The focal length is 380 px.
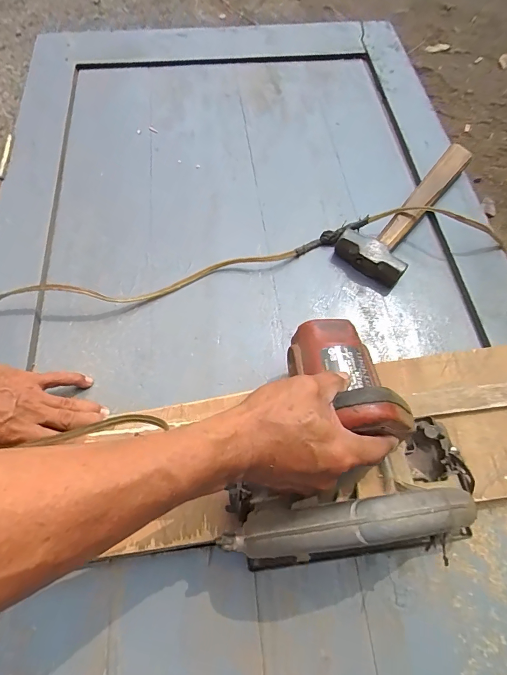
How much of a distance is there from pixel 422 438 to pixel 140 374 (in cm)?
35.6

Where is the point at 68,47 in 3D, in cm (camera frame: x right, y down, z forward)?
(-41.6, -65.1, 84.3)

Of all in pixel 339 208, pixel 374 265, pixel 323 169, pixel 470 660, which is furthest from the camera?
pixel 323 169

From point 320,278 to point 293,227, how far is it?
0.10 meters

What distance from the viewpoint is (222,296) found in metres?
0.56

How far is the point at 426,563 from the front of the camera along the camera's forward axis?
421 mm

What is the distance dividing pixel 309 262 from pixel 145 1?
4.717ft

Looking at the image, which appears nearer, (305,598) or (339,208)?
(305,598)

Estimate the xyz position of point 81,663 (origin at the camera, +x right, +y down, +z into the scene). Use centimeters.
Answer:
(-16.8, 31.9, 39.0)

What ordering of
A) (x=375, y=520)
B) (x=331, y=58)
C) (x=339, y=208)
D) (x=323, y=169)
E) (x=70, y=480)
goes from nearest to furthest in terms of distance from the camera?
(x=70, y=480)
(x=375, y=520)
(x=339, y=208)
(x=323, y=169)
(x=331, y=58)

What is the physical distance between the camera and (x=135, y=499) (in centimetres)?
22.0

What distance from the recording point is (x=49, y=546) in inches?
7.68

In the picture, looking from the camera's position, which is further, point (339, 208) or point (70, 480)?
point (339, 208)

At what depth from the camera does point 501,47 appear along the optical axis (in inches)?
44.84

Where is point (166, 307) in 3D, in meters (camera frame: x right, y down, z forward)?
(-0.125, -0.043, 0.552)

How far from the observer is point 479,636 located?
0.40 m

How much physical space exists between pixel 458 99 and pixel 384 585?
3.853 feet

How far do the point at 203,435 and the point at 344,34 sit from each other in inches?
39.25

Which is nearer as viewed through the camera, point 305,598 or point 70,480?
point 70,480

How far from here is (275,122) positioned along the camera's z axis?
0.73m

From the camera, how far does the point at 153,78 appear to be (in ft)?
2.55

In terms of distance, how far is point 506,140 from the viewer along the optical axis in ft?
3.10
